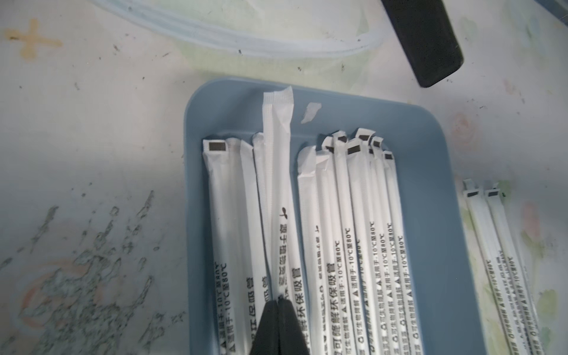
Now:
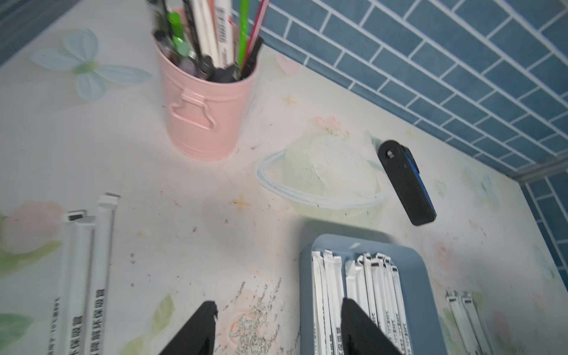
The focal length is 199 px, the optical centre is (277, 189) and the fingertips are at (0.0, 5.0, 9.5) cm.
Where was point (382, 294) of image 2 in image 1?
[364, 197]
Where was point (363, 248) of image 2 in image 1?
[331, 122]
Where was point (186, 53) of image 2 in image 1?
out of view
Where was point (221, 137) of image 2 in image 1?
out of view
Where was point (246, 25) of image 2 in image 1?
out of view
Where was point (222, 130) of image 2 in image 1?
out of view
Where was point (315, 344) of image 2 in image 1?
[222, 294]
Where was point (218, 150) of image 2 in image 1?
out of view
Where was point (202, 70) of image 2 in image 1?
out of view
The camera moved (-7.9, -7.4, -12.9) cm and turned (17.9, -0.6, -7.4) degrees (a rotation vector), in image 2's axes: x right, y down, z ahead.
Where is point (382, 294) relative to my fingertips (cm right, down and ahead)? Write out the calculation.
Match in image 1: (364, 197)
Lens distortion: small, but non-square pixels can throw off triangulation
Estimated depth: about 27.4 cm
Right of the camera: about 14.4 cm
Down from the camera: about 13.5 cm
From the fingertips = (right, down, depth) - fingertips = (14.4, 13.5, 27.4) - (0.0, 5.0, 9.5) = (14.4, 8.5, 17.9) cm
Would closing now pinch that exact spot? no
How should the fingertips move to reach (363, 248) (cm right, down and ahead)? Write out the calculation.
Match in image 1: (331, 122)
Lens distortion: small, but non-square pixels can throw off triangulation
Estimated depth: about 27.8 cm
Right of the camera: about 11.9 cm
Down from the camera: about 7.7 cm
From the fingertips = (right, down, depth) - fingertips = (11.9, 7.7, 27.8) - (0.0, 5.0, 9.5) = (11.9, 2.7, 18.3) cm
Would closing now pinch that exact spot? no
